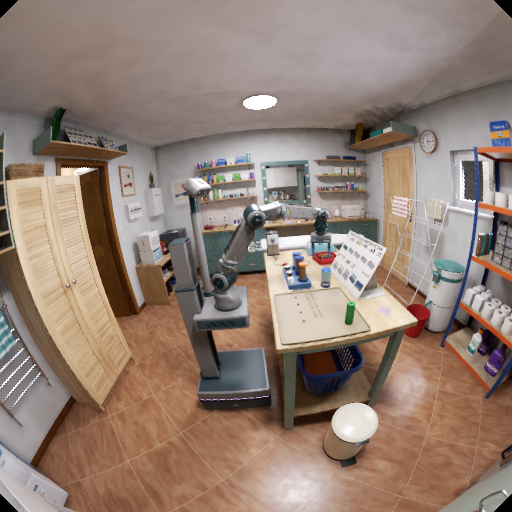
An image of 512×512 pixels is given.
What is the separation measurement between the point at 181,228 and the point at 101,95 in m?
2.748

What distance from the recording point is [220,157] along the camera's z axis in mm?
3367

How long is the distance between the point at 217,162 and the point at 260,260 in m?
1.865

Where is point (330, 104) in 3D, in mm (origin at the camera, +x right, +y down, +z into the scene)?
(939, -1910, 2061)

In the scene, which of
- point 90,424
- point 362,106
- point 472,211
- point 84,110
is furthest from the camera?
point 362,106

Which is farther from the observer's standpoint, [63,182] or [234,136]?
[234,136]

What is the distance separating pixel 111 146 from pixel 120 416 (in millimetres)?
2683

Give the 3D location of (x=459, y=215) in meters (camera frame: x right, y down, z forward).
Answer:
(2.163, -0.430, 1.463)

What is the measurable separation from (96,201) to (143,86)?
1.499 metres

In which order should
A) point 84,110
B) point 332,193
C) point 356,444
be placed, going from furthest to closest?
point 332,193 → point 84,110 → point 356,444

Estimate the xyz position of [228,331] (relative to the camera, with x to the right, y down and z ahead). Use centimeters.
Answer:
(-29.8, 82.0, 217.5)

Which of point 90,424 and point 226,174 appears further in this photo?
point 226,174

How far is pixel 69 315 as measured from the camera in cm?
102.8

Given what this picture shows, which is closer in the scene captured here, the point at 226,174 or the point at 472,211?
the point at 472,211

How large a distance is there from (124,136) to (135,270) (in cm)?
194.9

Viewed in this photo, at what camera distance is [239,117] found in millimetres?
2512

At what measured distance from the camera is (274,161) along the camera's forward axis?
336.5cm

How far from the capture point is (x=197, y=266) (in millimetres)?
4000

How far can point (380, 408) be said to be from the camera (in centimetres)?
103.2

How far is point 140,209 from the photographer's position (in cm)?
274.4

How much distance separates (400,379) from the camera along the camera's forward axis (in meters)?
1.210

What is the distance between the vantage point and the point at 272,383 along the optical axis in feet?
4.795

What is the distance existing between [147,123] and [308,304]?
2734 mm
